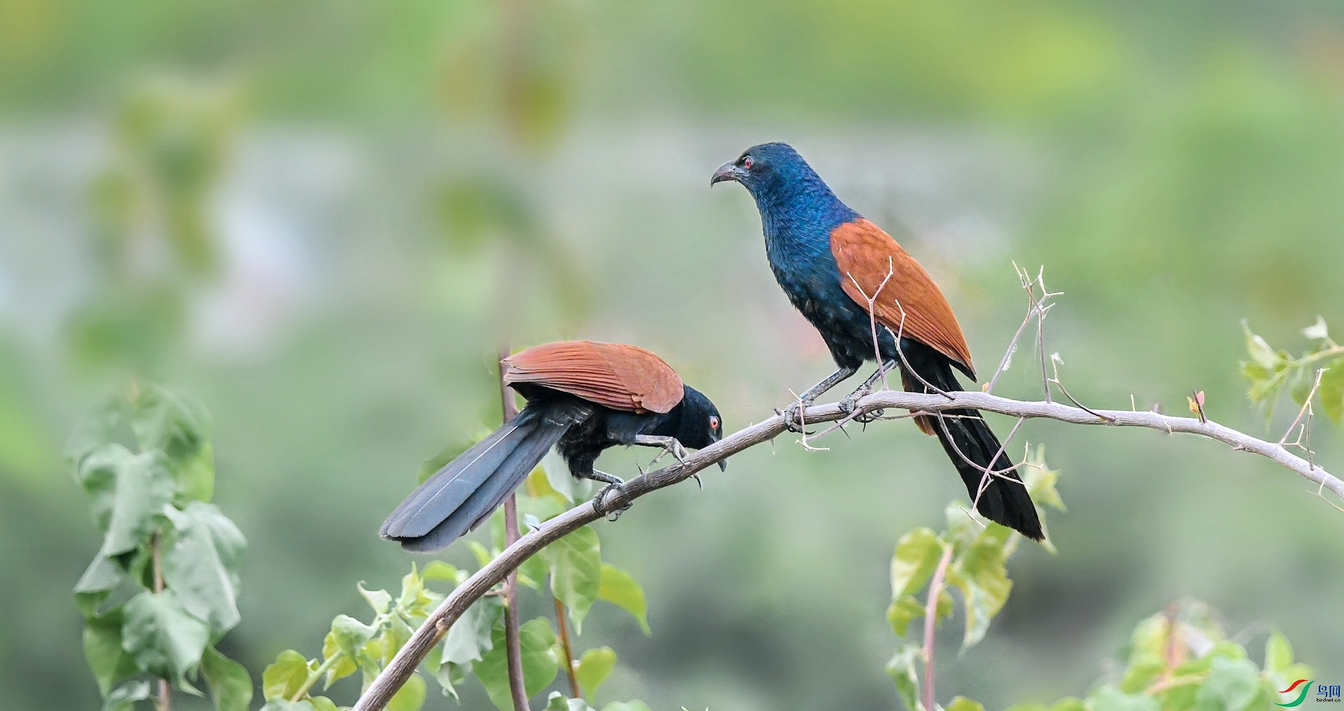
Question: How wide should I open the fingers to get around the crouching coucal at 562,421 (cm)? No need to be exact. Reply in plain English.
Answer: Probably around 14 cm.

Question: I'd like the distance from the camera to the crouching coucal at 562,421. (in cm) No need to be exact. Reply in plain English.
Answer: It's 152 cm away.

